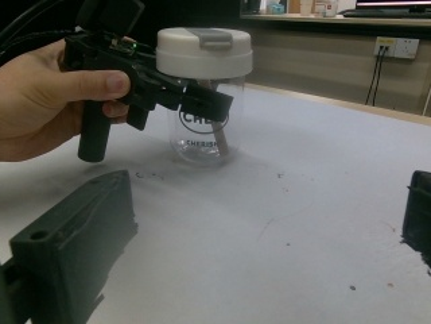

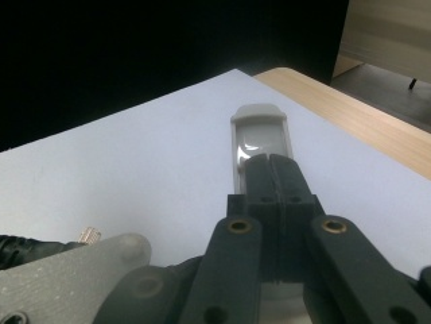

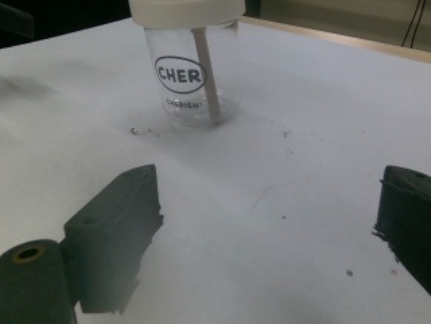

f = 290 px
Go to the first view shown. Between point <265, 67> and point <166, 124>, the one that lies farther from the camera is point <265, 67>.
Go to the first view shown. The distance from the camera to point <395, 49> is four feet.
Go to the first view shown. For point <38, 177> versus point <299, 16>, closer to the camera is point <38, 177>.
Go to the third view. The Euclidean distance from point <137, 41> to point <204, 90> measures one foot.
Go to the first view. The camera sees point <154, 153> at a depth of one foot.
